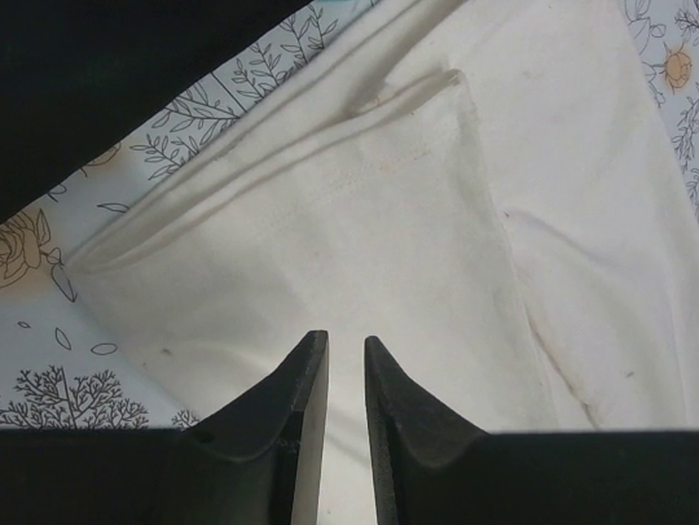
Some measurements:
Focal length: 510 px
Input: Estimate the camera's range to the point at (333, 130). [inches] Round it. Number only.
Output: 7
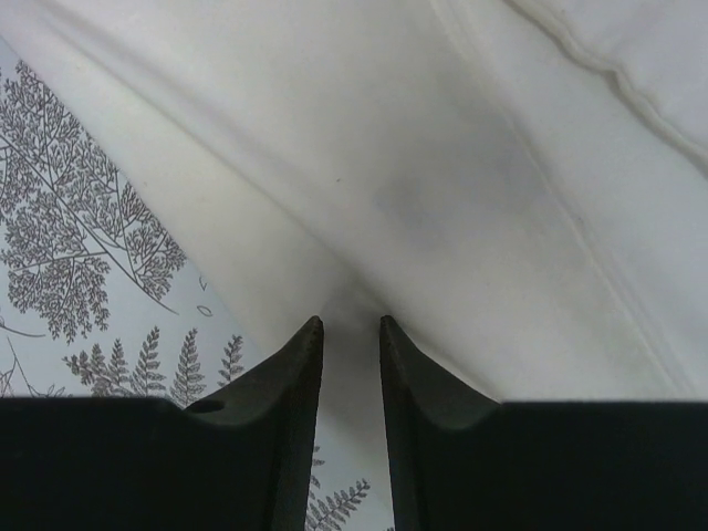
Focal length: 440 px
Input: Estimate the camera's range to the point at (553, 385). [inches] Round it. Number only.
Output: 6
